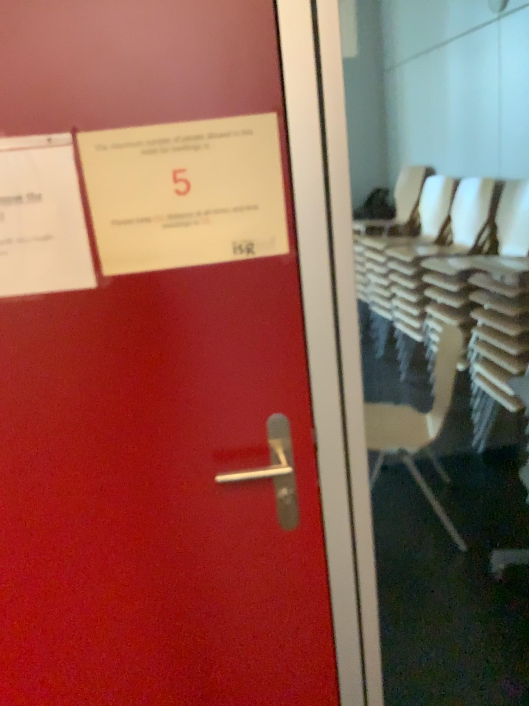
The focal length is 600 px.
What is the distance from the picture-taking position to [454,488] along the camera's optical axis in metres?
2.76

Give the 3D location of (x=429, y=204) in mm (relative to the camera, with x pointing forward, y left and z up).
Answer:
(2619, -729, 617)

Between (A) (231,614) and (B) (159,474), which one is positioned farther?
(A) (231,614)

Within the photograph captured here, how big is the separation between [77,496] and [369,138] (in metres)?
2.01

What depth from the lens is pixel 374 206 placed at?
2562 millimetres

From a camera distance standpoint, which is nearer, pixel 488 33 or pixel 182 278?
pixel 182 278

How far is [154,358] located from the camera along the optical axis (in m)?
0.99

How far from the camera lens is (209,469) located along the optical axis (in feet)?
3.48

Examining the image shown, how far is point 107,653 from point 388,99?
227 cm

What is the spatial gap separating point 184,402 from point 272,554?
1.15ft

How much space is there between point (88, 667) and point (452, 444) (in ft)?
7.71

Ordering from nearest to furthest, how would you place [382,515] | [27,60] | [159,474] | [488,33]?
1. [27,60]
2. [159,474]
3. [382,515]
4. [488,33]

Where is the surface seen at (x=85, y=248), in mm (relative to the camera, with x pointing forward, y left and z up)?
(925, 275, 150)

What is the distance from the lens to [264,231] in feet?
3.13

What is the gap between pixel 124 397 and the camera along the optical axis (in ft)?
3.30

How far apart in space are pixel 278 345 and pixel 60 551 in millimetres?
539

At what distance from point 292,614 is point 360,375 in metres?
1.70

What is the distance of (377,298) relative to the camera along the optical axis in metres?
3.08

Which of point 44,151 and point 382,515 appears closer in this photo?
point 44,151

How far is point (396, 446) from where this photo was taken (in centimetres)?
241

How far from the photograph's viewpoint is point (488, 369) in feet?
9.43

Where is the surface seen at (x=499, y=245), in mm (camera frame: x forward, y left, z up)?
(2898, -1140, 483)

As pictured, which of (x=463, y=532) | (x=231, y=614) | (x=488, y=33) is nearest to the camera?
(x=231, y=614)
